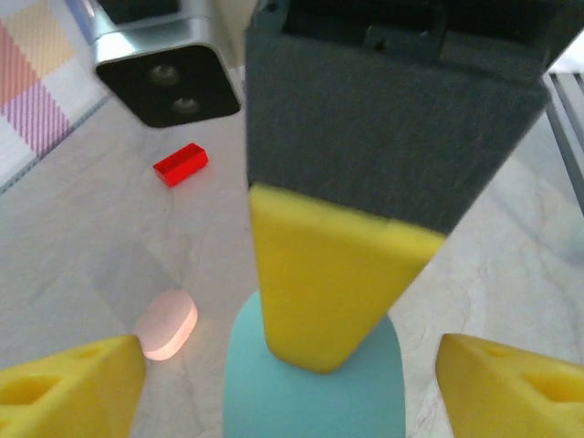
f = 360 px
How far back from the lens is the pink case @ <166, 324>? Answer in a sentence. Relative to the camera, the pink case @ <166, 324> sits at a depth of 0.295 meters.
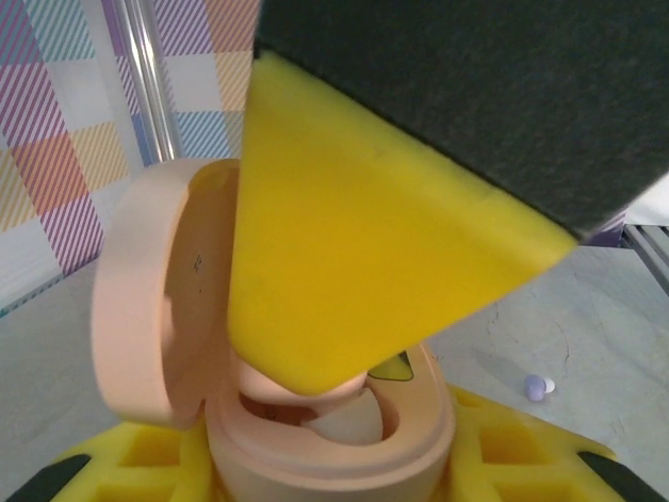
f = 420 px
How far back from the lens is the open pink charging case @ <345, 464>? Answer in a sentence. Relative to the camera, the open pink charging case @ <345, 464> sits at a depth of 0.050 meters.
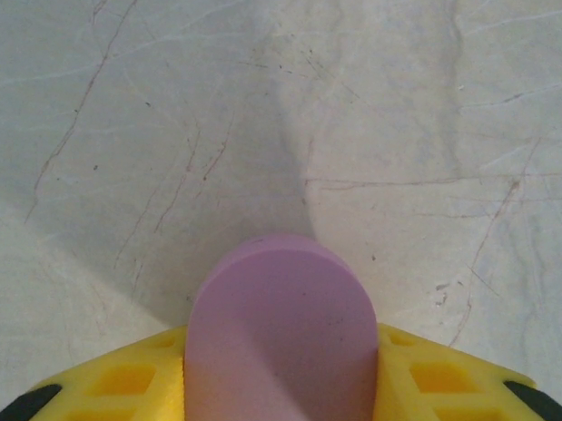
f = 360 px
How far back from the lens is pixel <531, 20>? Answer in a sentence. Relative to the camera, pixel <531, 20> sits at a depth of 0.094 meters.
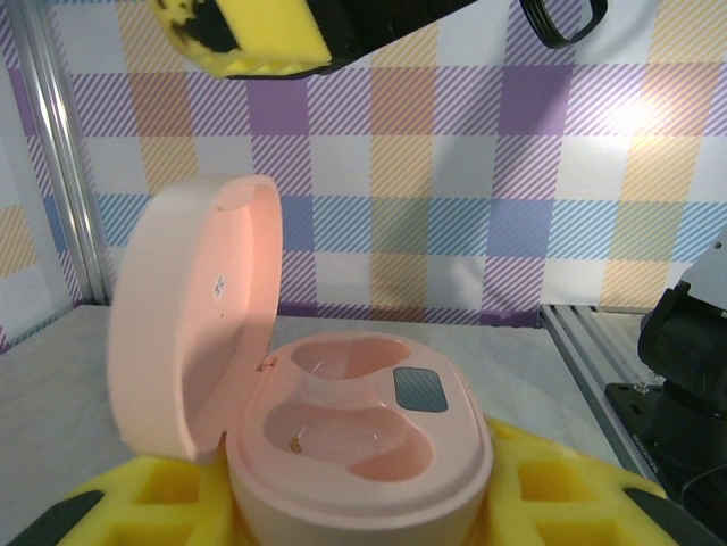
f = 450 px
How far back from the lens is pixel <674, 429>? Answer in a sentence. Relative to the camera, pixel <674, 429> sits at a depth of 0.372 meters.
